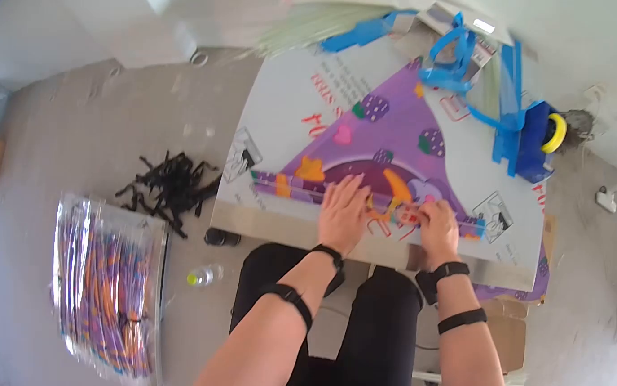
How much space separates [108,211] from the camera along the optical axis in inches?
34.66

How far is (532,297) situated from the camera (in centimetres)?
75.7

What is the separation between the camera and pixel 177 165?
99.0 cm

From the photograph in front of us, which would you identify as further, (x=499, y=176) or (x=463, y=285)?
(x=499, y=176)

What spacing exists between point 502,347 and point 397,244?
791 millimetres

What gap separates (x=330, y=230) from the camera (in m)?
0.493

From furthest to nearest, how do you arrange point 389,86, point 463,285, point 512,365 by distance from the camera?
point 512,365 > point 389,86 > point 463,285

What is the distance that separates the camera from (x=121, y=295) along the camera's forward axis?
815 mm

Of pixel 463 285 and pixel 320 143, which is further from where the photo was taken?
pixel 320 143

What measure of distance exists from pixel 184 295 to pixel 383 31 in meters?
1.097

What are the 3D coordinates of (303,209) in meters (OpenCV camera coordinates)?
(-0.010, 0.032, 0.547)

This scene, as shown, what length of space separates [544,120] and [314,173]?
0.576m

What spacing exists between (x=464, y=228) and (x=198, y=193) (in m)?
0.916

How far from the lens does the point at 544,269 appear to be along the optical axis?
75.6 centimetres

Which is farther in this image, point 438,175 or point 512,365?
point 512,365

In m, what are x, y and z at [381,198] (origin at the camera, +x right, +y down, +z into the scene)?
(0.146, 0.011, 0.544)

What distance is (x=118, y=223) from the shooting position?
0.870 m

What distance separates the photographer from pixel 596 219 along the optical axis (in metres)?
0.862

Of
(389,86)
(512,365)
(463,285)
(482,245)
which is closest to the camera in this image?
(463,285)

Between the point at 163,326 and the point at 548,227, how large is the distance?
1.610 m

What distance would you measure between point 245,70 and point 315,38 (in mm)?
644

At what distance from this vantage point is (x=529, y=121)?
0.519 meters

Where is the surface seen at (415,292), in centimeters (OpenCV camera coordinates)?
(20.5, 19.2, 48.2)
